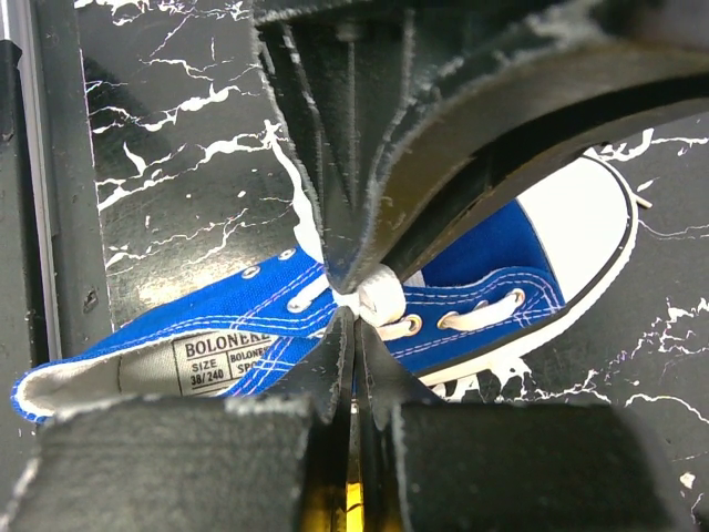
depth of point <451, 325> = 167 mm
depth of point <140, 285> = 231 mm
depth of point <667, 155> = 228 mm
